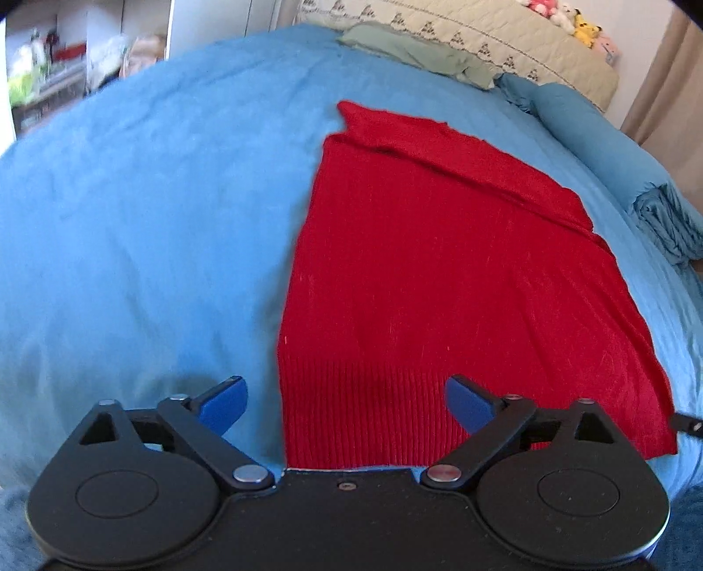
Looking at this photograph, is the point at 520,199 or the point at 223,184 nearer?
the point at 223,184

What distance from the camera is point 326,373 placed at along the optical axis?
0.165 m

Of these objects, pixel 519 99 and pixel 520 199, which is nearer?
pixel 520 199

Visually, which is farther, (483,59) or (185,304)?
(483,59)

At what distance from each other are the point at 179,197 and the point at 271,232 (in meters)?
0.084

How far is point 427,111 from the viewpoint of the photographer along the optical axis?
563mm

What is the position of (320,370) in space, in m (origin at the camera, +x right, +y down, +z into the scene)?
(-0.015, 0.035, 0.165)

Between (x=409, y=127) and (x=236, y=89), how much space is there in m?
0.278

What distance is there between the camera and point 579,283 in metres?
0.291

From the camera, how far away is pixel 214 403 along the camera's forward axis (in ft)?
0.339

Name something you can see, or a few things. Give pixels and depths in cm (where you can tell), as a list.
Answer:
- pale green cloth [413, 50]: 96.9 cm
- blue bedcover [145, 229]: 19.3 cm
- cream quilted cover [527, 39]
- red knitted garment [444, 281]: 23.3 cm

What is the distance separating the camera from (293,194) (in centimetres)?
25.9

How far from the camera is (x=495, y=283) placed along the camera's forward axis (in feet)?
0.814

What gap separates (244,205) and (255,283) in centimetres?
8.0

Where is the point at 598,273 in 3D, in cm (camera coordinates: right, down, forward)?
(30.9, -3.6, 31.4)

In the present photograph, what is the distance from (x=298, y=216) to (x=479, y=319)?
0.155m

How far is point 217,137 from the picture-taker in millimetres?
295

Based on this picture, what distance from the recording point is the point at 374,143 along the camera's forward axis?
1.147 ft
